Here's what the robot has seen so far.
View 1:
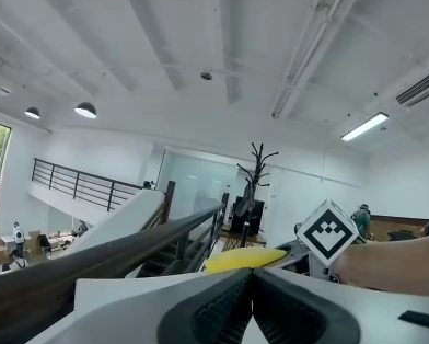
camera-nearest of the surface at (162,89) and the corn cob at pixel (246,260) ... the corn cob at pixel (246,260)
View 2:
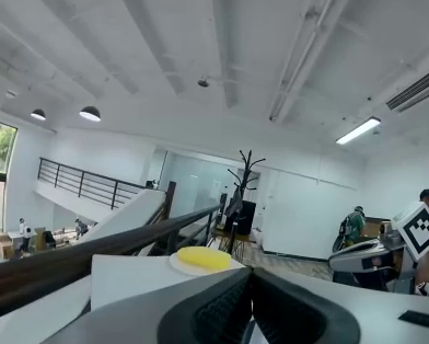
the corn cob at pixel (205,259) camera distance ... 0.44 meters
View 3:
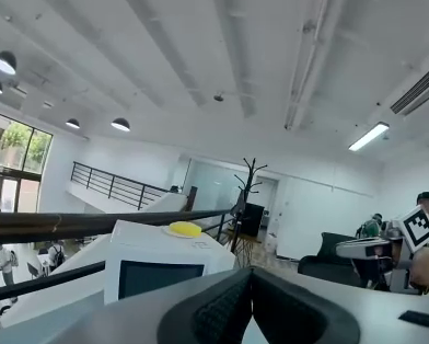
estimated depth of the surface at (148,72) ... 3.85 meters
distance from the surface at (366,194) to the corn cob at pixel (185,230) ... 4.72 meters
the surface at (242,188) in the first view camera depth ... 5.19 meters
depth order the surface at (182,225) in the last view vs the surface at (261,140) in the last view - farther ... the surface at (261,140) in the last view
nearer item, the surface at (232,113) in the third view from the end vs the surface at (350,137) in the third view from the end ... the surface at (350,137) in the third view from the end
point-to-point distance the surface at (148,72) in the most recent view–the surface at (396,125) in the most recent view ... 5.56 meters
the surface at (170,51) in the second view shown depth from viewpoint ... 3.05 meters
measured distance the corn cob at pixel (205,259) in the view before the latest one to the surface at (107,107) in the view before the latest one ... 6.16 meters
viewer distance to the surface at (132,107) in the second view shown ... 4.84 meters
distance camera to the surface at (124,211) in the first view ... 2.56 meters
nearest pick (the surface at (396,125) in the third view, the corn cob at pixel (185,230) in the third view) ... the corn cob at pixel (185,230) in the third view
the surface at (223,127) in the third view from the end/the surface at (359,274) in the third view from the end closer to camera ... the surface at (359,274) in the third view from the end
